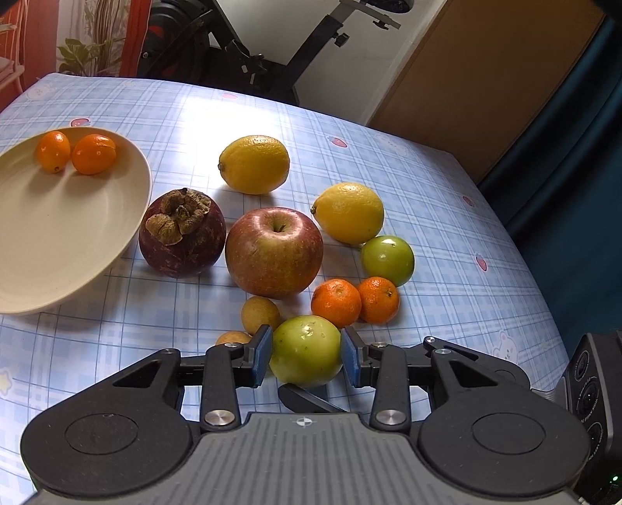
<question>Camera distance of the apple at column 273, row 248? Tell me briefly.</question>
<answer>165 millimetres.</answer>
<question>Give me the range from the camera to the cream plate at column 65, row 225. Tell me briefly.</question>
<answer>About 166 millimetres from the camera.</answer>
<question>Is the breadth of the apple at column 273, row 248 smaller than 130 millimetres? Write 1 for yes and 0 for no.</question>
<answer>1</answer>
<question>Distance between the apple at column 273, row 248 and the lemon at column 253, row 164 please
Answer in a sentence.</question>
<answer>It's about 96 millimetres.</answer>
